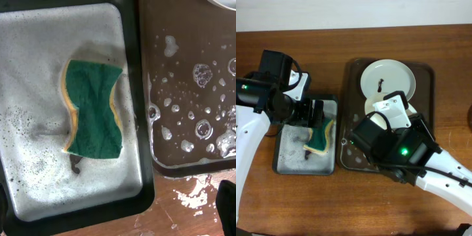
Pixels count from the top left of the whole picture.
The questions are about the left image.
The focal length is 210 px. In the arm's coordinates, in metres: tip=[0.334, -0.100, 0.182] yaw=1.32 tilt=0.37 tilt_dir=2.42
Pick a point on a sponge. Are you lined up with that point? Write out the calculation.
Sponge: pixel (93, 107)
Going straight down, the gripper lands at: (88, 127)
Gap right in the picture: about 0.006 m
Gap up in the picture: about 0.024 m
Picture right, in the arm's axes = (cos(yaw), sin(yaw)) = (cos(1.32), sin(1.32)) = (0.248, 0.969)
Picture up, in the arm's axes = (-sin(yaw), cos(yaw)) = (-0.969, 0.248)
Move = gap right * picture right + gap up * picture up = 0.006 * (0.248, 0.969) + 0.024 * (-0.969, 0.248) = (-0.022, 0.012) m
Target = tip + move = (0.334, -0.100) + (-0.022, 0.012) = (0.312, -0.088) m
Distance to move = sqrt((-0.022)^2 + 0.012^2) = 0.025 m
Lined up (within 0.02 m)? 0.025 >= 0.02, so no
